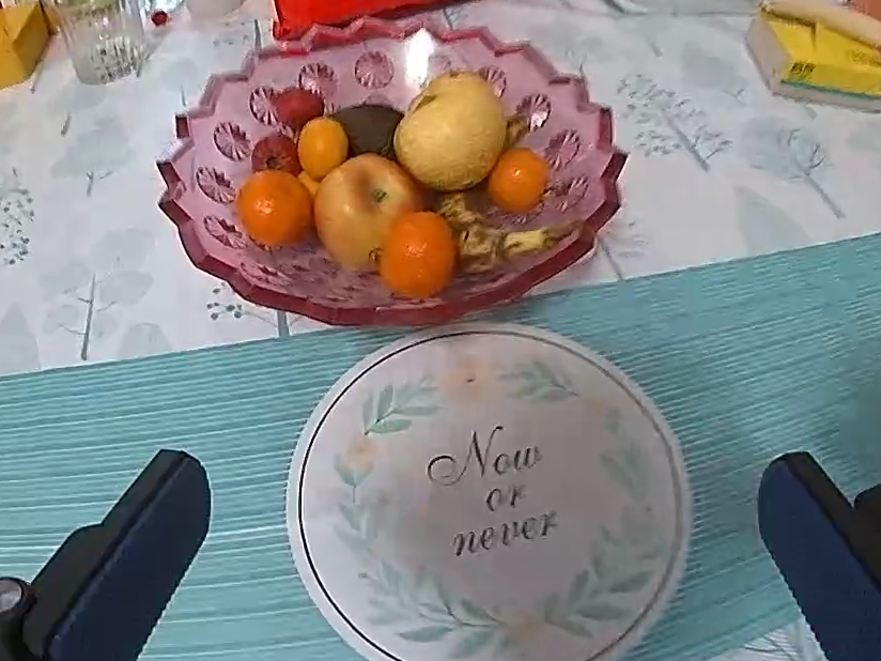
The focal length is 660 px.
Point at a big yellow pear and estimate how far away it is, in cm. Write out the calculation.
Location: (450, 129)
Edges: (418, 181), (491, 84)
Span in the image = √((491 - 418)² + (181 - 84)²) = 121 px
Real span ≈ 7.1 cm
Distance from the camera = focal length · real span / span in the image = 660 · 7.1 / 121 = 38.7 cm
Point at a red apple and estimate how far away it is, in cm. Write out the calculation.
Location: (367, 208)
Edges: (326, 250), (394, 163)
Span in the image = √((394 - 326)² + (250 - 163)²) = 110 px
Real span ≈ 6.3 cm
Distance from the camera = focal length · real span / span in the image = 660 · 6.3 / 110 = 37.8 cm
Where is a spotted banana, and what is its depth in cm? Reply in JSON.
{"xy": [503, 236], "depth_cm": 35.0}
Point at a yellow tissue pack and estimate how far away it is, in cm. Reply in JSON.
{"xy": [821, 60], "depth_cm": 53.3}
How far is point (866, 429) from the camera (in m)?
0.345
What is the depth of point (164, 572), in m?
0.091
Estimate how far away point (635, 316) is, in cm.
39.1
